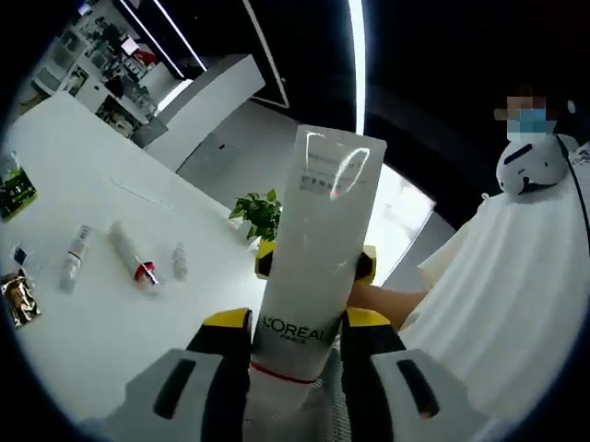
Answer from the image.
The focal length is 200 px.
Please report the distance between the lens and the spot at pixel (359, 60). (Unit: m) about 1.284m
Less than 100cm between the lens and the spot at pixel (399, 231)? no
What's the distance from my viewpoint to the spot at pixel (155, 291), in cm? about 27.5cm
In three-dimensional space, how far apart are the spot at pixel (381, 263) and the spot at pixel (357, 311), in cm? about 263.4cm
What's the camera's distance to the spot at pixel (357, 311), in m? about 0.097m
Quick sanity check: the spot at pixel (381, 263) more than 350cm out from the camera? no
